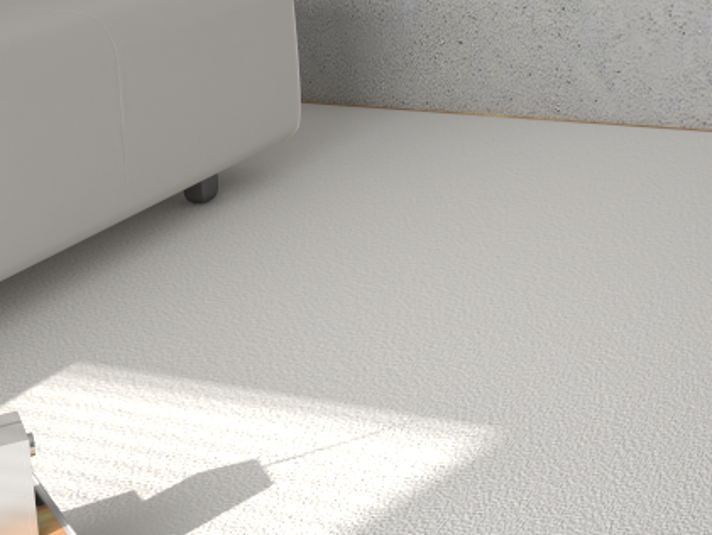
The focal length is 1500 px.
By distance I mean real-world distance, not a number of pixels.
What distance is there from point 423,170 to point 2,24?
1.13 metres

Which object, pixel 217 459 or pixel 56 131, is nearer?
pixel 217 459

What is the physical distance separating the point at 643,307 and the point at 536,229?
49 cm

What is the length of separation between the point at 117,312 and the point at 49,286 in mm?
223

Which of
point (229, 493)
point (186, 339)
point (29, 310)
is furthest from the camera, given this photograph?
point (29, 310)

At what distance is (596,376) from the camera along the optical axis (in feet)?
8.08

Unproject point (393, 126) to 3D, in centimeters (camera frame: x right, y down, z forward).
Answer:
(10, -38, 403)

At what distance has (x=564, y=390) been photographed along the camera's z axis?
95.5 inches

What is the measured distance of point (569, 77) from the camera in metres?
3.94

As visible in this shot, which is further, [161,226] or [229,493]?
[161,226]

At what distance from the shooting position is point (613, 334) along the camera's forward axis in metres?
2.62

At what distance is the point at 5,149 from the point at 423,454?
1.00 m

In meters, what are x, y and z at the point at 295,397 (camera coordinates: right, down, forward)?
(-0.09, 0.20, 2.48)

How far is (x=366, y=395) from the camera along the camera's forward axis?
247 cm

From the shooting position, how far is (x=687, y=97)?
3794 mm

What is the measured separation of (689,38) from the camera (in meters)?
3.74

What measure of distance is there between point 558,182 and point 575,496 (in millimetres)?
1449

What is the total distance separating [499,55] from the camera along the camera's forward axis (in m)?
4.01

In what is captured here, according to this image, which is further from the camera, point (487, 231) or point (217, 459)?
point (487, 231)

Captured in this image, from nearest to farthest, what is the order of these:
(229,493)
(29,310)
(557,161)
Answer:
1. (229,493)
2. (29,310)
3. (557,161)

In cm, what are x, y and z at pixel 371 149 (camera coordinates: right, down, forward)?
(4, -30, 383)

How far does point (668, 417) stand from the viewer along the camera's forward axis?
231 centimetres

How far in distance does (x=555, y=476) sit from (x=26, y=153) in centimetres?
119
